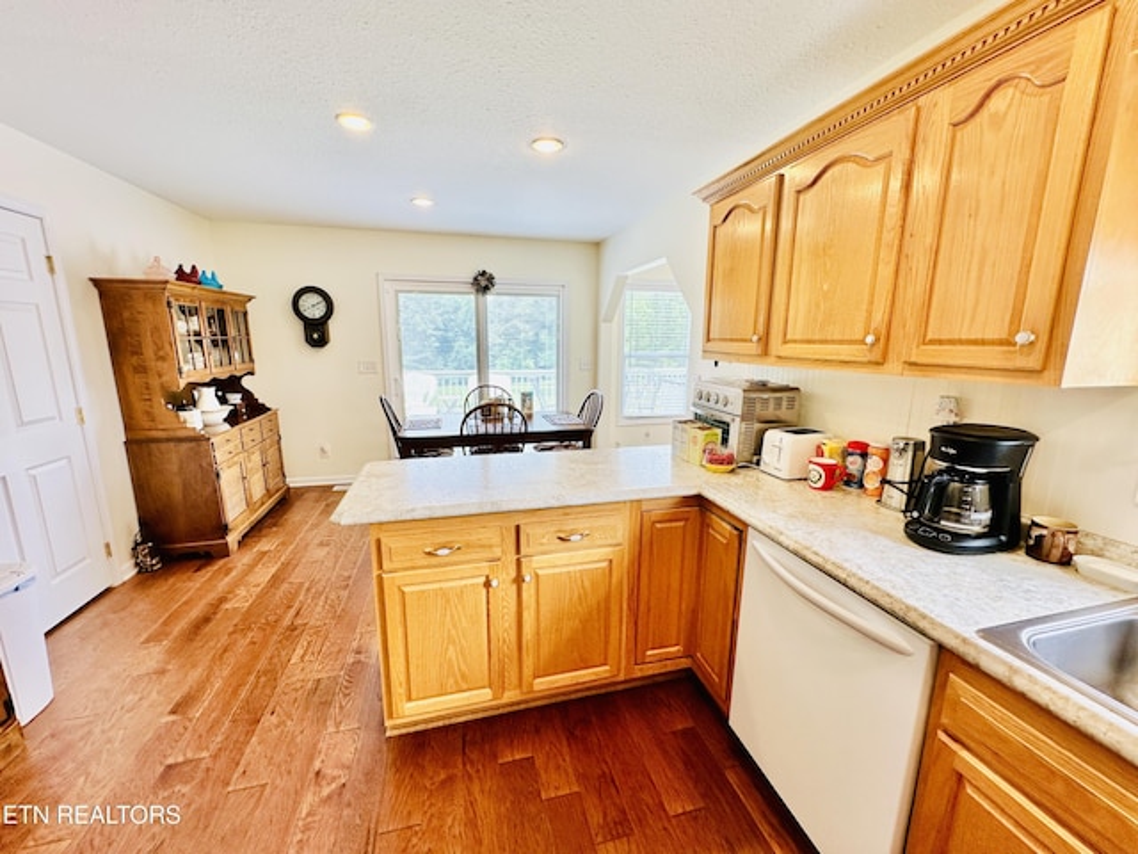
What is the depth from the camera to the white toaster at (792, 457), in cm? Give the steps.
Edge pixels: (762, 438), (825, 438)
True size parallel to the image plane: about 25.3 cm
Size in the image = 825 - 762 = 63 px
Focal length: about 470 px
Depth = focal length * true size / size in the image = 470 * 25.3 / 63 = 188.7 cm
